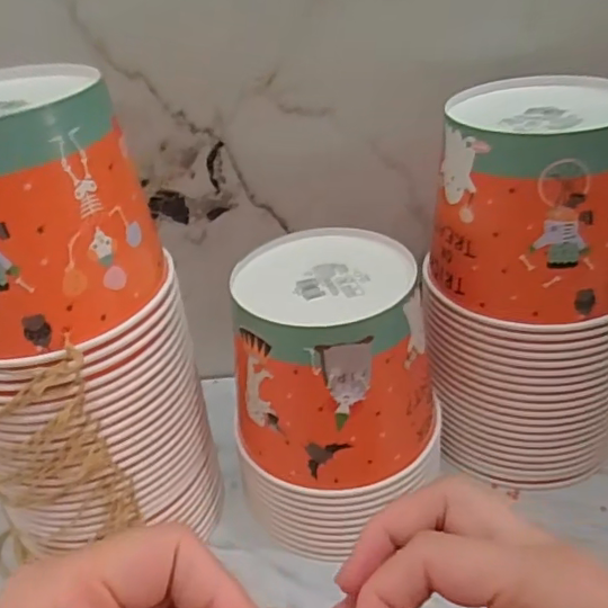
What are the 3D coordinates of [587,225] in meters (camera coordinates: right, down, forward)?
(0.181, -0.050, 0.415)

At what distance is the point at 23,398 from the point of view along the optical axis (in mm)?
375

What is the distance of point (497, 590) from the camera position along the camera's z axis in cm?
20.1

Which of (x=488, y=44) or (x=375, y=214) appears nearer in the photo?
(x=488, y=44)

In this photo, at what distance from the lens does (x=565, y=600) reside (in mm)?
190

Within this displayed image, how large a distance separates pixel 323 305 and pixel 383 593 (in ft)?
0.750

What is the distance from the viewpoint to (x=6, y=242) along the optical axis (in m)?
0.335

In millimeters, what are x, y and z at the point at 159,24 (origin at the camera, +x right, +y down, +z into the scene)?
(-114, -221, 496)

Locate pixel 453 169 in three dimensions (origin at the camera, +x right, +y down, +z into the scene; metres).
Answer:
(0.104, -0.094, 0.447)

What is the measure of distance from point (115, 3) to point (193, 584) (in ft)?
1.459

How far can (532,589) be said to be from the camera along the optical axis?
197 millimetres

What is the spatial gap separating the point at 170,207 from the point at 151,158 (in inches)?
1.94

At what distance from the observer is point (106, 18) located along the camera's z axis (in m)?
0.491

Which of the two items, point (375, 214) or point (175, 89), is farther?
point (375, 214)

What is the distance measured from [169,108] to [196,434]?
0.268 meters

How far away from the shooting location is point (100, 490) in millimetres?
424

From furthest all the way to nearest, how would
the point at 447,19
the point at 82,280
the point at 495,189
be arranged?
the point at 447,19, the point at 495,189, the point at 82,280

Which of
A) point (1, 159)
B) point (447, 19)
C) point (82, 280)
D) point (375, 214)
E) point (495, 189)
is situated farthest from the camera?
point (375, 214)

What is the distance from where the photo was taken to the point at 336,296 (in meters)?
0.440

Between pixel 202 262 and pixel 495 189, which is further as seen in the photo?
pixel 202 262

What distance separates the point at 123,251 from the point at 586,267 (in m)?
0.300

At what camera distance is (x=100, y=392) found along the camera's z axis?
15.57 inches

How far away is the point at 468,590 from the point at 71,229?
265mm
